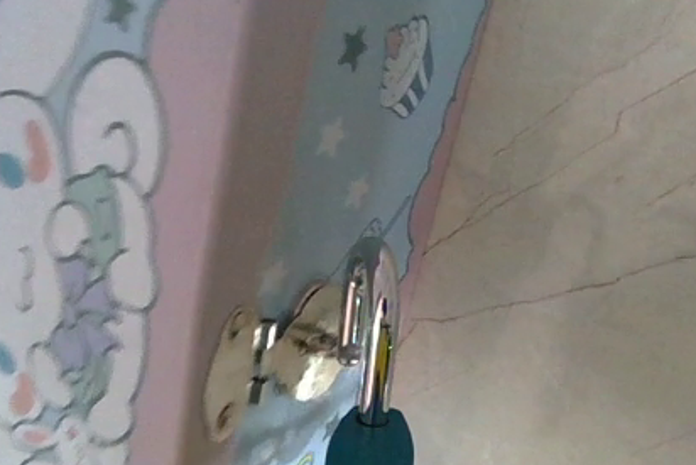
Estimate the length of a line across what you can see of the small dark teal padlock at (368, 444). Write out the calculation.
True size ≈ 1.0 cm
Edge pixels: (332, 441), (413, 448)
Apparent size = sqrt((413 - 332)^2 + (448 - 441)^2) = 81 px
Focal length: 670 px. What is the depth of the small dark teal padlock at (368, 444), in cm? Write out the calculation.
Distance from the camera = focal length * true size / apparent size = 670 * 1.0 / 81 = 8.3 cm
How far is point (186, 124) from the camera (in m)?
0.082
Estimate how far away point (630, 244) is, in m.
0.128
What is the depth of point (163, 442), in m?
0.098
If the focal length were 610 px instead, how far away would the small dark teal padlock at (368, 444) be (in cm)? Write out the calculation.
Distance from the camera = focal length * true size / apparent size = 610 * 1.0 / 81 = 7.5 cm
